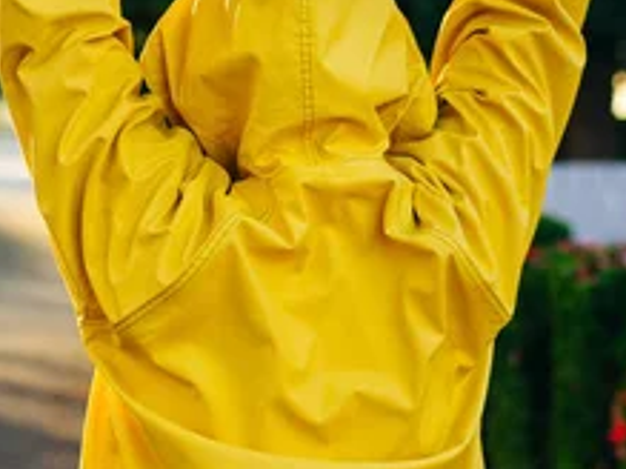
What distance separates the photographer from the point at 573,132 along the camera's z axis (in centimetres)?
1544

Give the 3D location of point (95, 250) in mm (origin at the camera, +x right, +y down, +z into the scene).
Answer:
(-293, 21, 2479)

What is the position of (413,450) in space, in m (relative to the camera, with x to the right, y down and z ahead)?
(0.14, 0.31, 2.65)

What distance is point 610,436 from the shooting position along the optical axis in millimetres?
6048

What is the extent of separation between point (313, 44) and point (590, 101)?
13115mm

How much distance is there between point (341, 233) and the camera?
8.27ft

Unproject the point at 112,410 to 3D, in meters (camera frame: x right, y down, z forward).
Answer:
(-0.29, 0.25, 2.67)

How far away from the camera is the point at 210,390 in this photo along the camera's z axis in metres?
2.52

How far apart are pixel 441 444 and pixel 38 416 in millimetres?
9698

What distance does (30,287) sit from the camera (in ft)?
63.4

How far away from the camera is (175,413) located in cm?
255

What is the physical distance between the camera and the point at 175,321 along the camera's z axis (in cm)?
250

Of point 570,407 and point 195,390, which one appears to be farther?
point 570,407

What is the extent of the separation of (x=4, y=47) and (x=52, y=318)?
48.4ft

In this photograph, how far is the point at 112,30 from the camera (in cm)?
254

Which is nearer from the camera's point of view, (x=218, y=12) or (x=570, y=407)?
(x=218, y=12)

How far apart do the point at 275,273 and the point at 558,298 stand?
408cm

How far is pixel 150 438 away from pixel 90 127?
1.45 ft

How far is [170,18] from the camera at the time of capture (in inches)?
105

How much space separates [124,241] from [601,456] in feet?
13.4
